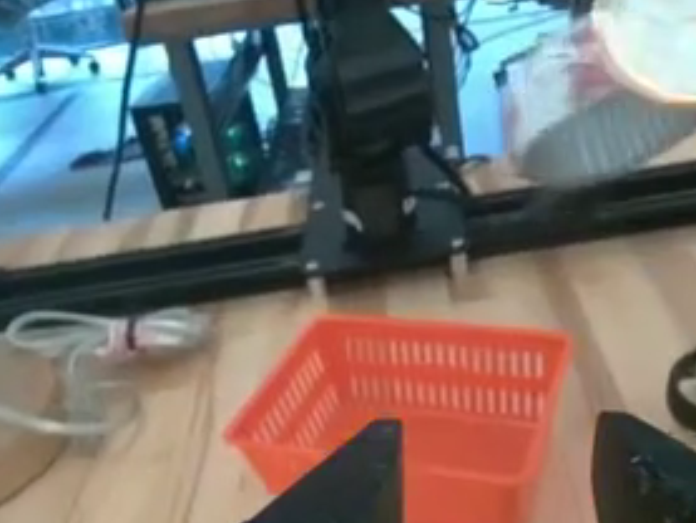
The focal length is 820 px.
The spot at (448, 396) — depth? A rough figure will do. Maybe 46 centimeters.
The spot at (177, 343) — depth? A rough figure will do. Maybe 57 centimeters.
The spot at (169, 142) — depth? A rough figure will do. Maybe 261 centimeters.
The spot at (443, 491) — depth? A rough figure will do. Maybe 36 centimeters.
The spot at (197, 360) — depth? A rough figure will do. Maybe 57 centimeters.
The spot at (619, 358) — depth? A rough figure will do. Maybe 48 centimeters.
